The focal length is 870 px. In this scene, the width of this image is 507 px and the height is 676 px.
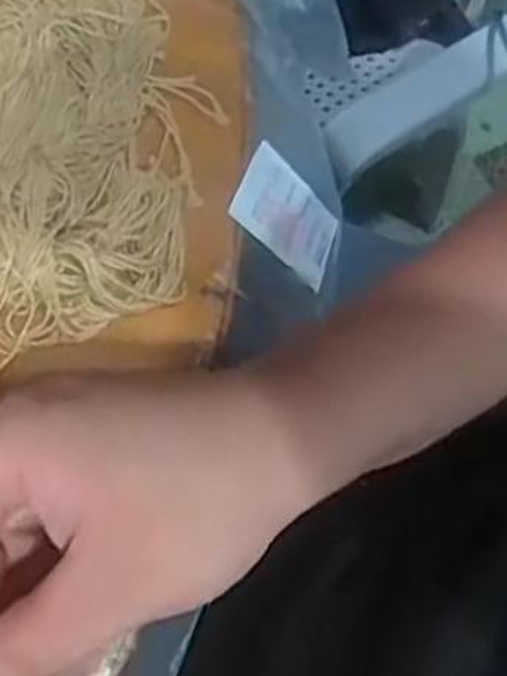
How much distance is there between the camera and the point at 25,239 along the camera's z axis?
38.2 centimetres

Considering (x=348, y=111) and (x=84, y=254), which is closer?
(x=84, y=254)

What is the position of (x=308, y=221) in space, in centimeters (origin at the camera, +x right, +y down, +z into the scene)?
(2.9, -6.2, 46.2)

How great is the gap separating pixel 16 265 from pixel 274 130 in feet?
0.523

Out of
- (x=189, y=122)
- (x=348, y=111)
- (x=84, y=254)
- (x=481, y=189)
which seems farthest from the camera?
(x=481, y=189)

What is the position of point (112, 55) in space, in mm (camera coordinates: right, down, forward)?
(-71, -143, 424)

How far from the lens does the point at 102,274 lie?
392mm

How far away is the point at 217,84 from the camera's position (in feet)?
1.445

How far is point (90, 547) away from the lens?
0.271 meters

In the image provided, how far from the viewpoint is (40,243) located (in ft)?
1.258

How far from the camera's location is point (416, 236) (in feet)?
4.092

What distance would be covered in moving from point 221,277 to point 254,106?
100mm

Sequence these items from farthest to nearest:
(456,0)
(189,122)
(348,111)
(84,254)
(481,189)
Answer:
(481,189)
(456,0)
(348,111)
(189,122)
(84,254)

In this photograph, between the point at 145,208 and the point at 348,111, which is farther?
the point at 348,111

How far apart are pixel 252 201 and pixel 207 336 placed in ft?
0.250

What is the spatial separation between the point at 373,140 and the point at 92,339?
1.039ft

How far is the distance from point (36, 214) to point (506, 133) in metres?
1.045

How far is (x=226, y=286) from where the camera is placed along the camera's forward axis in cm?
41.4

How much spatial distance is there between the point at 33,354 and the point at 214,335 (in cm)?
8.3

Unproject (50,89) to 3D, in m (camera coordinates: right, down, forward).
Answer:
(-0.098, -0.120, 0.406)

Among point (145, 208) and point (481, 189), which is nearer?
point (145, 208)

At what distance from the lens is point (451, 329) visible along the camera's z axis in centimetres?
32.6

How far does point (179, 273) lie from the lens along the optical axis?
40.9cm
